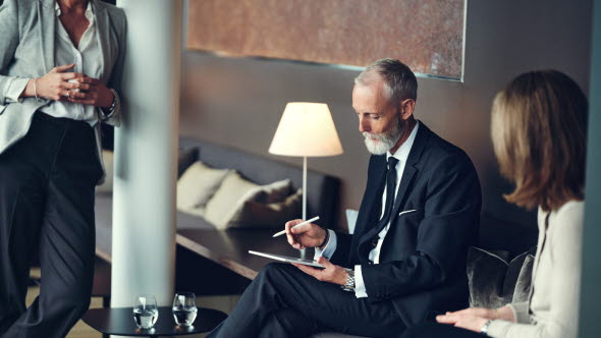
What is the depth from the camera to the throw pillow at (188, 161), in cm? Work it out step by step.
Opposite edges: (182, 149), (179, 177)
Actual span across the line of sight ≈ 20.8 cm
Span in pixels = sqrt((182 - 179)^2 + (177 - 149)^2) = 28 px
Focal length ≈ 850 px
Depth = focal length * actual span / span in pixels = 850 * 20.8 / 28 = 631.4 cm
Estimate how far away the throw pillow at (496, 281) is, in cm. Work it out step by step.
Opposite edges: (467, 276), (531, 276)
Actual span across the line of sight ≈ 22.6 cm
Span in pixels = 531 - 467 = 64 px
Depth = focal length * actual span / span in pixels = 850 * 22.6 / 64 = 300.2 cm
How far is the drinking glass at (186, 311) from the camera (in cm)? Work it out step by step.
Opposite edges: (186, 292), (186, 327)
Actual span across the line of sight ≈ 13.2 cm
Span in pixels = 327 - 292 = 35 px
Depth = focal length * actual span / span in pixels = 850 * 13.2 / 35 = 320.6 cm
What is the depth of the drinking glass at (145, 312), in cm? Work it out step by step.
Opposite edges: (145, 294), (145, 330)
Actual span across the line of sight ≈ 13.2 cm
Span in pixels = 330 - 294 = 36 px
Depth = focal length * actual span / span in pixels = 850 * 13.2 / 36 = 311.7 cm
